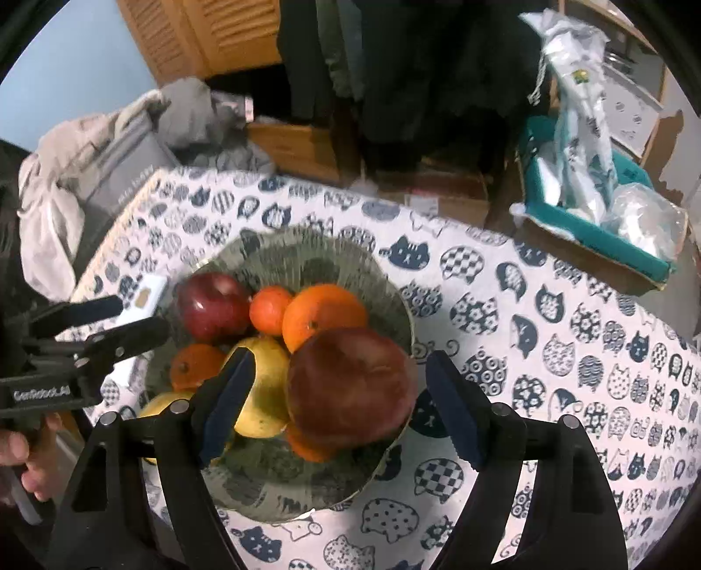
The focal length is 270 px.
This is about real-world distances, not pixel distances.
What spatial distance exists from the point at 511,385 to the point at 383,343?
127 millimetres

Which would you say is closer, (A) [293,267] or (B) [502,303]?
(B) [502,303]

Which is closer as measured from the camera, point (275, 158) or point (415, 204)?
point (415, 204)

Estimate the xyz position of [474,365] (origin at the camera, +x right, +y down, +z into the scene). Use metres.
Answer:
(0.102, 0.062, 0.180)

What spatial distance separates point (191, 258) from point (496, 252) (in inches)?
13.85

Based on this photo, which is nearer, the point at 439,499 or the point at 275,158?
the point at 439,499

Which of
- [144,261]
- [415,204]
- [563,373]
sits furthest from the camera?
[415,204]

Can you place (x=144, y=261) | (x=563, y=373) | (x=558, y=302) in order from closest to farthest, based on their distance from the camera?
(x=563, y=373)
(x=558, y=302)
(x=144, y=261)

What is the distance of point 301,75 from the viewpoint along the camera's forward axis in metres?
0.407

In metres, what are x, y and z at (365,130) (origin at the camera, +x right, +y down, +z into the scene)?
(0.047, -0.268, 0.419)

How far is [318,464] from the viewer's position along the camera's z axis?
18.2 cm

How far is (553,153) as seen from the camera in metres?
0.317

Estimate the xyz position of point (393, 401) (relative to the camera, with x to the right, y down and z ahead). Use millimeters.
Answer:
(27, 57, 120)

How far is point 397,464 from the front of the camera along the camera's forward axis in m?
0.159

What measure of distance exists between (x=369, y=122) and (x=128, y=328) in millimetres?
447

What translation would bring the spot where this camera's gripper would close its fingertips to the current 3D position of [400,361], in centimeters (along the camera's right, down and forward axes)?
(3.2, 0.5, 0.8)

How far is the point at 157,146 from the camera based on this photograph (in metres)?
0.403

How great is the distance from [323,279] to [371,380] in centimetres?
15.4

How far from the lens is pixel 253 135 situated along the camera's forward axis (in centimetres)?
76.0

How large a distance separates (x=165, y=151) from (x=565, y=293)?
0.686 meters

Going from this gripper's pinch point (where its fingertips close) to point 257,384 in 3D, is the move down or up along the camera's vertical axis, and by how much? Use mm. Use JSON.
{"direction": "down", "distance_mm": 31}

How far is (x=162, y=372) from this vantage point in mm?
217

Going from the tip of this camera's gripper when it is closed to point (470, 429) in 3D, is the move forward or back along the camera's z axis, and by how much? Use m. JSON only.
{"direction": "back", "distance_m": 0.061}

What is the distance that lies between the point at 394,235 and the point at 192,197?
1.007ft

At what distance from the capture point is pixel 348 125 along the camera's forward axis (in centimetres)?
64.9

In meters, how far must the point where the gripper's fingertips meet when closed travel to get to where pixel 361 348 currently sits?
0.014

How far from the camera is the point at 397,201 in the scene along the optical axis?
582mm
